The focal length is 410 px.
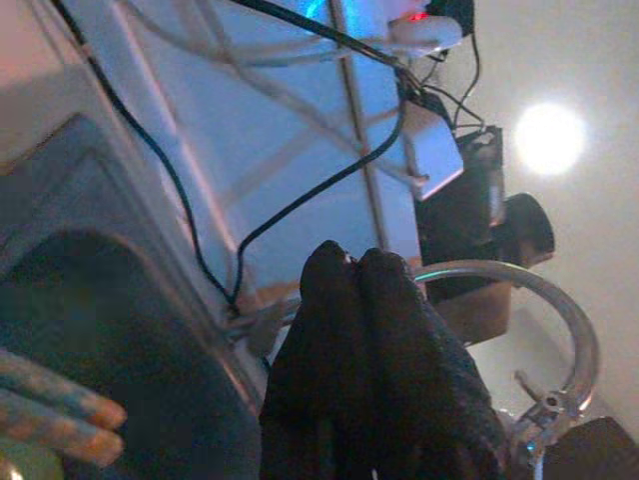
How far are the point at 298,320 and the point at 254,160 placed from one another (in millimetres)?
339

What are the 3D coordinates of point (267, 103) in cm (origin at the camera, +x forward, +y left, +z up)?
(36.2, 5.1, 12.5)

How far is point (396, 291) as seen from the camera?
7.2 centimetres

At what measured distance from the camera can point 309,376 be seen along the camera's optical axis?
0.064 m

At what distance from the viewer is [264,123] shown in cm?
37.4

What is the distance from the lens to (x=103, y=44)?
308 mm

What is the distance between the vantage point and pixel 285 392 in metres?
0.065

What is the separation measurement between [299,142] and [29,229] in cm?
24.0

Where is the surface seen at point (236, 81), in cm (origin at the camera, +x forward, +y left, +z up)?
(35.0, 7.6, 14.0)

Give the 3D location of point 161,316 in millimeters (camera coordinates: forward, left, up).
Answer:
(361, 145, -66)

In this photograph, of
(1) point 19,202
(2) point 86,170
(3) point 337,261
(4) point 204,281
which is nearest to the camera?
(3) point 337,261

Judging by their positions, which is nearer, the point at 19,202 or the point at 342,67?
the point at 19,202

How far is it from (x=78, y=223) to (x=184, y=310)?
148 millimetres

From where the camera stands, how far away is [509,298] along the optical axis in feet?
2.048

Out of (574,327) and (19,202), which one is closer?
(19,202)

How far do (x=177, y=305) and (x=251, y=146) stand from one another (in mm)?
162

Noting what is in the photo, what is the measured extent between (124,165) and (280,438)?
305 mm

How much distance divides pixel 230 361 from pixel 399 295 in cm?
39.6

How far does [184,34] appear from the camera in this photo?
0.324m

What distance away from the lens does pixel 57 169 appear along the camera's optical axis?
0.232 m

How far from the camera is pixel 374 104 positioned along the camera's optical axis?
1.215ft

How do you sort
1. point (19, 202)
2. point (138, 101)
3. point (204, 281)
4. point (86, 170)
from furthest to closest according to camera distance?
point (204, 281), point (138, 101), point (86, 170), point (19, 202)
